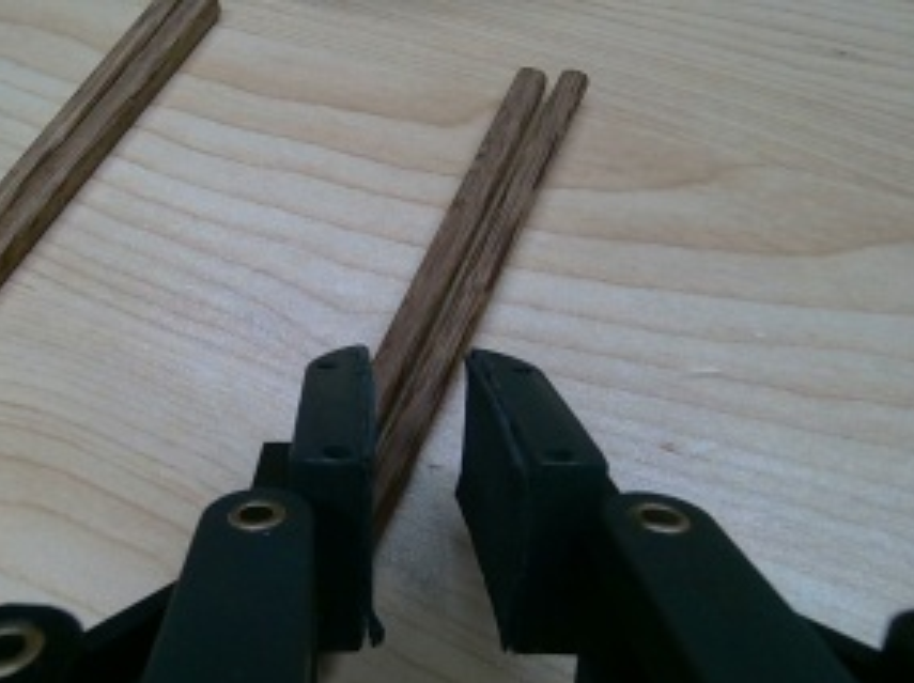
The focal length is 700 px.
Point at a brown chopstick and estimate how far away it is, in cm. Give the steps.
Pixel: (460, 283)
Edges: (417, 273), (484, 303)
Size in the image = sqrt((484 - 417)^2 + (303 - 273)^2) = 73 px
True size ≈ 1.4 cm
Depth = focal length * true size / size in the image = 700 * 1.4 / 73 = 13.4 cm
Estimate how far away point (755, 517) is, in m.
0.114
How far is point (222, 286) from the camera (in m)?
0.141
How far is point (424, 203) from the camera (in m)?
0.148
